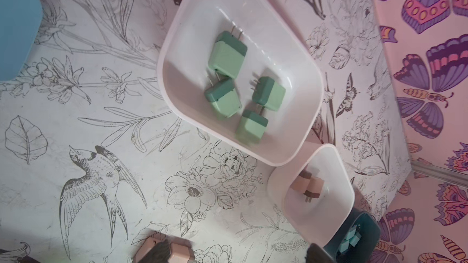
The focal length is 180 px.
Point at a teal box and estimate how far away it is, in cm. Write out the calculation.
Position in the image: (220, 95)
Edge pixels: (216, 84), (234, 113)
Apparent span = √((234 - 216)² + (113 - 84)²) = 34 px
Real span ≈ 4.8 cm
Distance = focal length × real span / apparent span = 180 × 4.8 / 34 = 25.4 cm
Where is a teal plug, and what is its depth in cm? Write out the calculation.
Position in the image: (229, 49)
Edge pixels: (214, 45), (244, 56)
Apparent span = √((244 - 214)² + (56 - 45)²) = 32 px
Real span ≈ 4.4 cm
Distance = focal length × real span / apparent span = 180 × 4.4 / 32 = 24.8 cm
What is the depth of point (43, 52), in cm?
19.0
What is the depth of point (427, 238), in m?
0.680
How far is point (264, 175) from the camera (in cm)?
38.2
